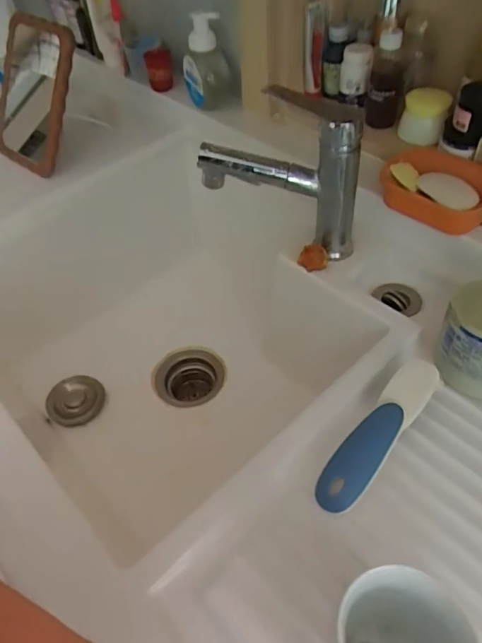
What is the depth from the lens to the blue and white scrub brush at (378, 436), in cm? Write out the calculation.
Edge pixels: (427, 361), (323, 510)
Real size parallel to the image plane ≈ 16.4 cm
Size in pixels = √((427 − 323)² + (510 − 361)²) = 182 px
Focal length ≈ 500 px
Depth = focal length × real size / size in pixels = 500 × 16.4 / 182 = 45.1 cm
